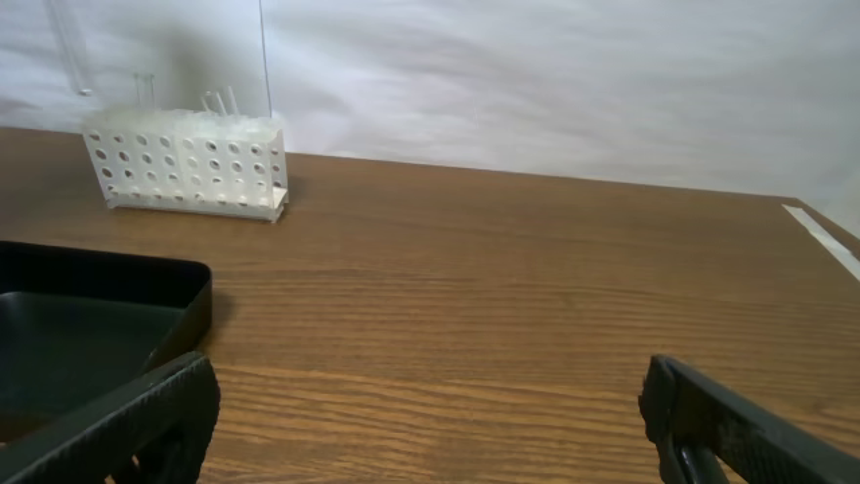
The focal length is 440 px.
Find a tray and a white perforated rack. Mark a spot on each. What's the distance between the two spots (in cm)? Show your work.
Tray: pixel (105, 311), depth ~ 33.4 cm
White perforated rack: pixel (180, 160), depth ~ 43.2 cm
Offset in the image plane ~ 13.4 cm
Depth offset = 43.2 - 33.4 = 9.8 cm
Total distance = sqrt(offset in the image plane**2 + depth offset**2) = sqrt(13.4**2 + 9.8**2) = 16.6 cm
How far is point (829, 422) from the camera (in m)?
0.31
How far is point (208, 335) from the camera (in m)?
0.33
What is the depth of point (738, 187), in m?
0.64
